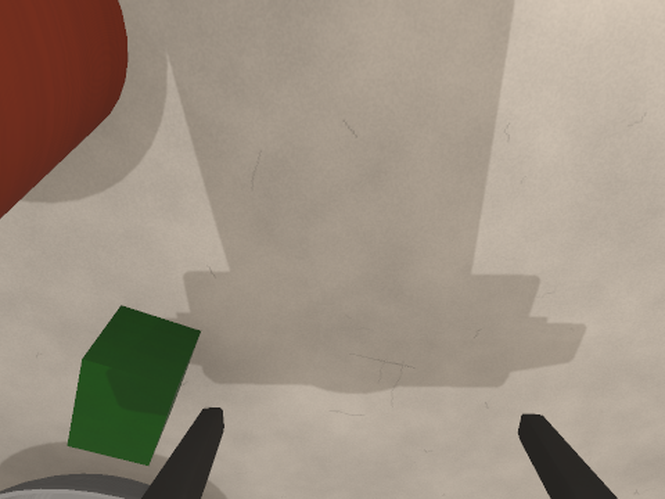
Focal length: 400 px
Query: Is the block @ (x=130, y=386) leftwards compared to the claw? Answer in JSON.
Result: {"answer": true}
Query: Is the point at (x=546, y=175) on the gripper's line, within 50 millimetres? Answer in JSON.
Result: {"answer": false}
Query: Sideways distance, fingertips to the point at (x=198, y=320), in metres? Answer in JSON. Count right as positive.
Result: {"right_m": -0.061}
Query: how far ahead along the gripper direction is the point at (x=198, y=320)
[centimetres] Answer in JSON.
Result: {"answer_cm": 2.4}
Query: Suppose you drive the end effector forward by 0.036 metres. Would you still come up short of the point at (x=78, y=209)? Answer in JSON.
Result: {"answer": false}
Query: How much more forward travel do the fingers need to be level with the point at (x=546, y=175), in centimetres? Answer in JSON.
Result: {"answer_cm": 1.4}
